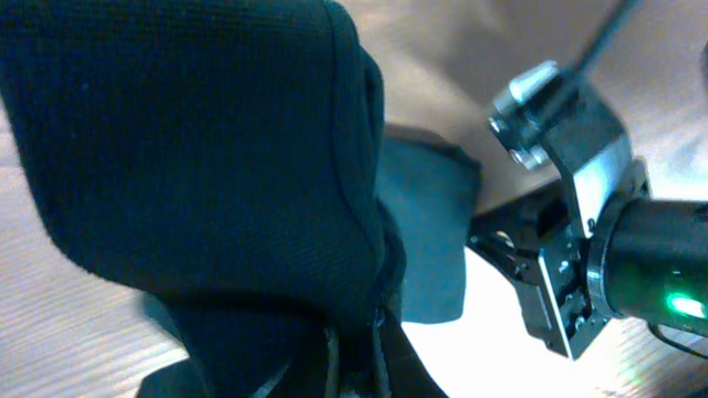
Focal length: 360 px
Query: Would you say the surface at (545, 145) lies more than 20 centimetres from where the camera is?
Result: No
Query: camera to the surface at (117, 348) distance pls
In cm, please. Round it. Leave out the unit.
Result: 24
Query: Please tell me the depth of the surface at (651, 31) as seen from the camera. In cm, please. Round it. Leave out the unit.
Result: 27
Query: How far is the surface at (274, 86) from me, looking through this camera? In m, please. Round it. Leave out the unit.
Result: 0.07
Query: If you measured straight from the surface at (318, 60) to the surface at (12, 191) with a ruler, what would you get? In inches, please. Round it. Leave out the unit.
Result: 10
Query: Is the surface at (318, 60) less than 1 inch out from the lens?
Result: No
